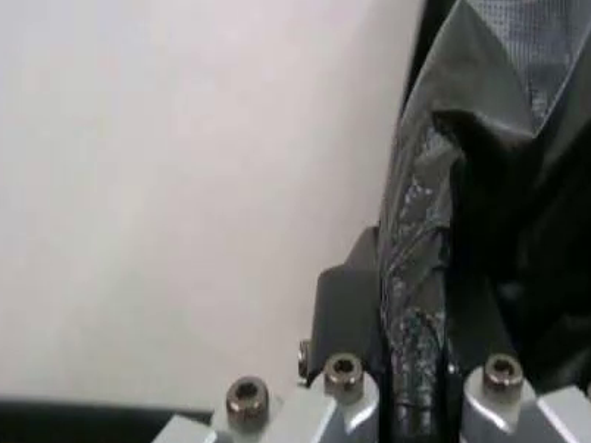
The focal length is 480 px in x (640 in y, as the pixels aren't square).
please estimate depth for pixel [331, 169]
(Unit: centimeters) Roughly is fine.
41 centimeters

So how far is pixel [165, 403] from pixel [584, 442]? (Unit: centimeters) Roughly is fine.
50 centimeters

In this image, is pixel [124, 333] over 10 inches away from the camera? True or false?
true

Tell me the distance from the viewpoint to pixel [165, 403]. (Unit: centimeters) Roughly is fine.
51 centimeters

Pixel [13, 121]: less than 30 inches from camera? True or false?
true

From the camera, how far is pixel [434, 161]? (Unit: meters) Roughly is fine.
0.11 meters

